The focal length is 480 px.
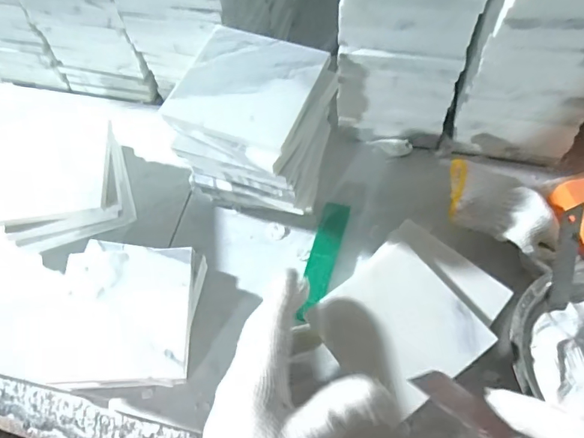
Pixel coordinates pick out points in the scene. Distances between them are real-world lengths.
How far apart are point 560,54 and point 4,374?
0.513 meters

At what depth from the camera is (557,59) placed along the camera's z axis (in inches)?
13.68

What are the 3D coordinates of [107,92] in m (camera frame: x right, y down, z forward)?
(-0.205, -0.141, 0.528)

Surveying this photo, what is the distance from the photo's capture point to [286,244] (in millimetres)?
441

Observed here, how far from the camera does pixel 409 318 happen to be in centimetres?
35.1

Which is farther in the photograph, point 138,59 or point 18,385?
point 138,59

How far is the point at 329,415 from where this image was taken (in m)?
0.281

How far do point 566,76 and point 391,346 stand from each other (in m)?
0.241

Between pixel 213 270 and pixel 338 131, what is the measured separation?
187mm

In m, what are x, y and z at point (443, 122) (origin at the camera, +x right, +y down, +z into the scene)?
(0.142, -0.090, 0.443)

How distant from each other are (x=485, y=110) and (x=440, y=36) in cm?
9.4

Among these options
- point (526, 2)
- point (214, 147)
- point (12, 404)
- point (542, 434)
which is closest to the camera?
point (542, 434)

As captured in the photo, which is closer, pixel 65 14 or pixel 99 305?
pixel 99 305

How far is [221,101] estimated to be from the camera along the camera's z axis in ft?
1.152

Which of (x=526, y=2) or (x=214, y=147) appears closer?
(x=526, y=2)

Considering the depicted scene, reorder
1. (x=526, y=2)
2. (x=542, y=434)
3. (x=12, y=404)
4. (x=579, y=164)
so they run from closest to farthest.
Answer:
(x=542, y=434), (x=526, y=2), (x=12, y=404), (x=579, y=164)

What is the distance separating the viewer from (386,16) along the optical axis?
351mm

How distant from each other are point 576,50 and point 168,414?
0.411 m

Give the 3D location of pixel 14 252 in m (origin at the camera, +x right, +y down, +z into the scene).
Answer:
(-0.263, 0.032, 0.450)

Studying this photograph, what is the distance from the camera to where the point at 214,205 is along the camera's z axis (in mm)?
459

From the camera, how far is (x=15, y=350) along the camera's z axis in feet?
1.353

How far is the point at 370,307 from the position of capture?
14.05 inches

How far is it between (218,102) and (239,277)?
0.160 m
